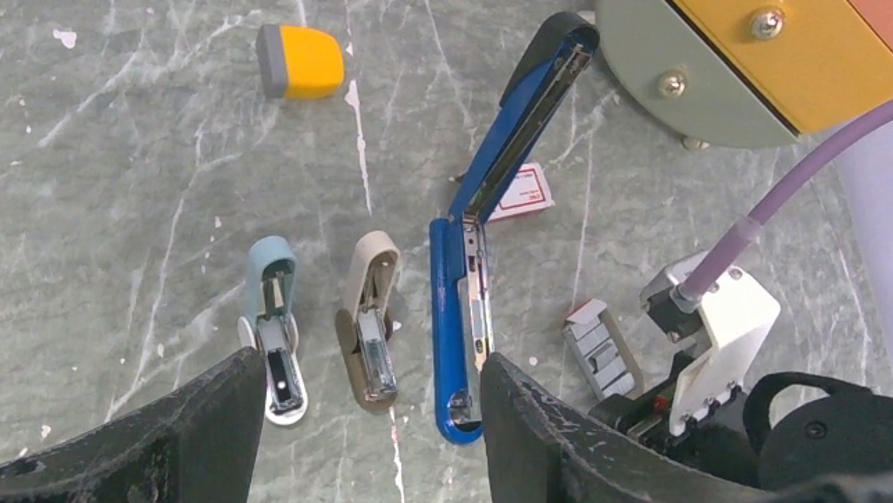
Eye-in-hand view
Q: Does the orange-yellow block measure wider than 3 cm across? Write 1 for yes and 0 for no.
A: 1
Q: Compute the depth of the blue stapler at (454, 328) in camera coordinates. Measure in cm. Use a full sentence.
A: From where the picture was taken, the blue stapler at (454, 328) is about 39.8 cm away.
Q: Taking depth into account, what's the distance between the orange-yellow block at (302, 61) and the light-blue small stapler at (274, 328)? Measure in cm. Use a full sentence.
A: From the orange-yellow block to the light-blue small stapler at (274, 328) it is 17.3 cm.
